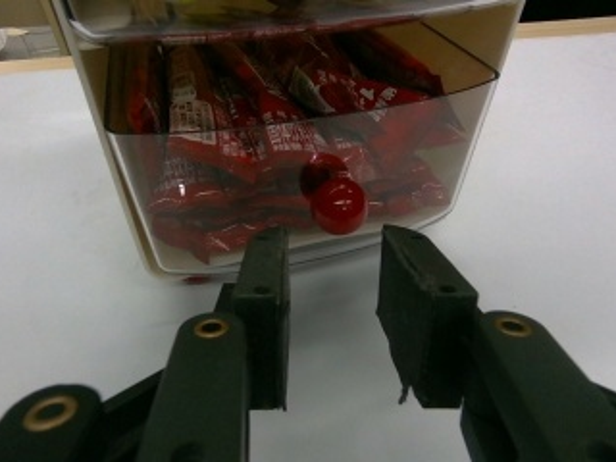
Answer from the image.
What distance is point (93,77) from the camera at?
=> 104 millimeters
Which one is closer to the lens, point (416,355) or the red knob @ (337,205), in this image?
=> point (416,355)
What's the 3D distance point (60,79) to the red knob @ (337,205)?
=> 294 millimeters
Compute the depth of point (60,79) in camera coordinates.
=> 311 millimeters
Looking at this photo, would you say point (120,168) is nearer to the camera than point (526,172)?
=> yes
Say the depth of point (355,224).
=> 122 millimeters
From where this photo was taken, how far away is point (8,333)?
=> 158 millimeters
